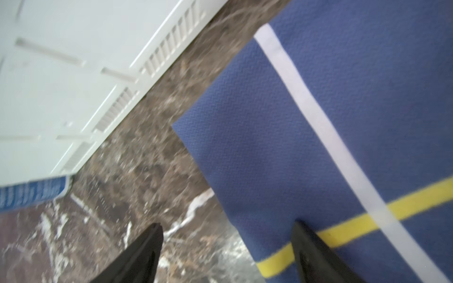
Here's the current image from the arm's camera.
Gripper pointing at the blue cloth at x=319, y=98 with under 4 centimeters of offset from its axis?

no

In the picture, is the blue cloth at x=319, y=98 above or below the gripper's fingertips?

In the picture, the blue cloth at x=319, y=98 is above the gripper's fingertips.

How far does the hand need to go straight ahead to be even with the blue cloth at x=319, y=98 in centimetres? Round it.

Estimated 3 centimeters.

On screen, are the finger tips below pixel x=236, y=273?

No.

